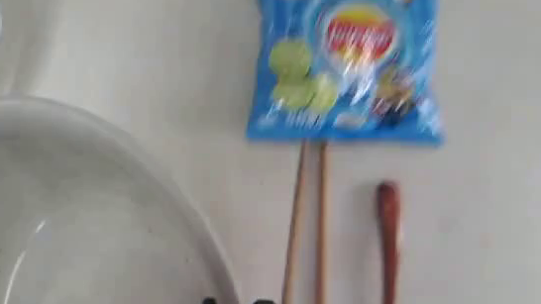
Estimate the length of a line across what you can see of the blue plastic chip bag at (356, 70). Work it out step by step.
True span ≈ 10.9 cm
Edge pixels: (257, 70), (431, 70)
Span in the image = 431 − 257 = 174 px
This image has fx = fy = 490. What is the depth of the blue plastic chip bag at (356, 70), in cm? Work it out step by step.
Depth = focal length × true span / span in the image = 490 × 10.9 / 174 = 30.7 cm
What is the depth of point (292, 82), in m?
0.29
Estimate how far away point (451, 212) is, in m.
0.34
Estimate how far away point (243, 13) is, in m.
0.31
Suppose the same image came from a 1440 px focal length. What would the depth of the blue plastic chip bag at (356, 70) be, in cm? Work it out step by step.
Depth = focal length × true span / span in the image = 1440 × 10.9 / 174 = 90.2 cm
